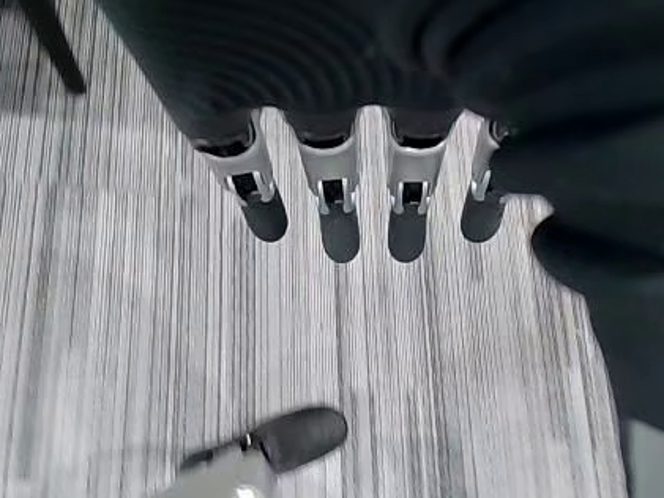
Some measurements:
| the point at (560, 213) observed depth | 7 centimeters |
| the point at (456, 57) distance from viewpoint | 6 centimeters |
| the point at (432, 73) depth (from camera) | 7 centimeters |
| the point at (459, 360) distance from viewpoint | 60 centimeters |
| the point at (544, 257) depth from viewpoint | 8 centimeters |
| range the point at (459, 360) to the point at (432, 73) | 57 centimeters |
